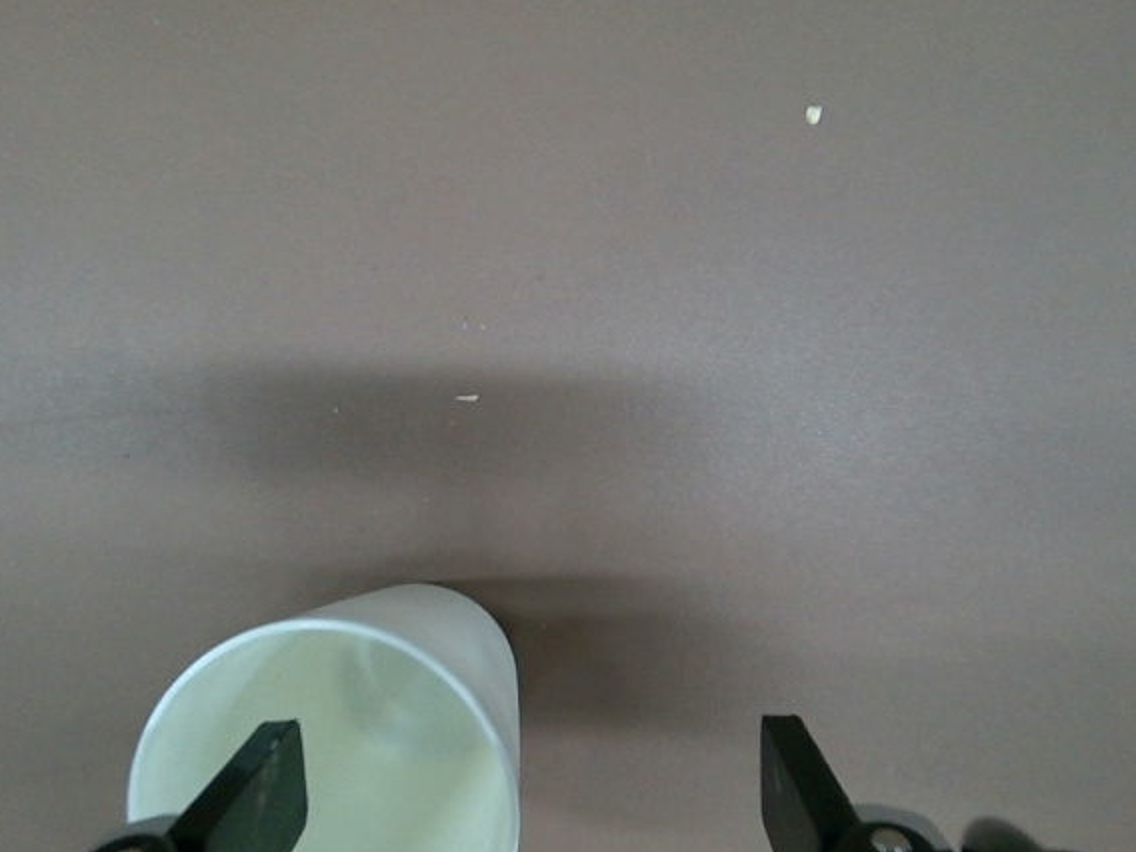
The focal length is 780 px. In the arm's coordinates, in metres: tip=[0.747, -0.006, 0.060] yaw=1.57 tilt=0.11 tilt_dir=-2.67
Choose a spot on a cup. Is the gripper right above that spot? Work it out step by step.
Cup: at (393, 679)
Spot straight below the gripper: (532, 728)
Gap right in the image ~ -0.047 m
Gap up in the image ~ -0.009 m (as if seen from straight overhead; perspective puts the point's pixel above the landing spot)
Image right, in the arm's axes = (cos(yaw), sin(yaw)) = (cos(1.57), sin(1.57)) = (0.001, 1.000)
Image up, in the arm's axes = (-sin(yaw), cos(yaw)) = (-1.000, 0.001)
Move = gap right * image right + gap up * image up = -0.047 * (0.001, 1.000) + (-0.009) * (-1.000, 0.001) = (0.009, -0.047) m
Goal = tip + move = (0.747, -0.006) + (0.009, -0.047) = (0.756, -0.053) m
Distance to move = sqrt(0.009**2 + (-0.047)**2) = 0.048 m
Lined up (within 0.02 m)? 0.048 >= 0.02, so no
